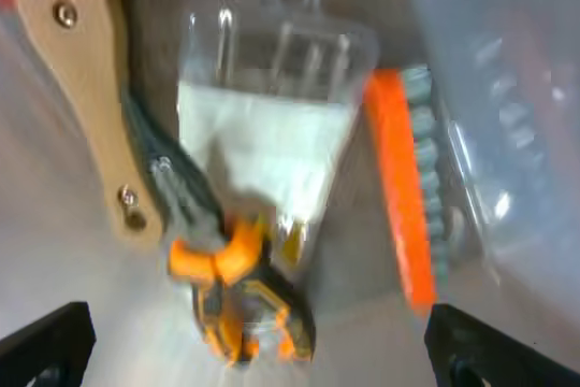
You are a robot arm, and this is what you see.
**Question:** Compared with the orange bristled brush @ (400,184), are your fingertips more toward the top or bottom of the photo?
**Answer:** The fingertips are closer to the bottom edge than the orange bristled brush @ (400,184).

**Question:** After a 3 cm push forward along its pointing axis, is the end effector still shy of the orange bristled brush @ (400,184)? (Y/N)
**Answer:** Y.

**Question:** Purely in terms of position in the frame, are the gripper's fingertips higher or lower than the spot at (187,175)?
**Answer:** The gripper's fingertips are lower in the frame.

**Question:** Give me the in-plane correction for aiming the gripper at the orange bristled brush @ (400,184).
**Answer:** I'd say 6.3 cm right and 1.1 cm up.

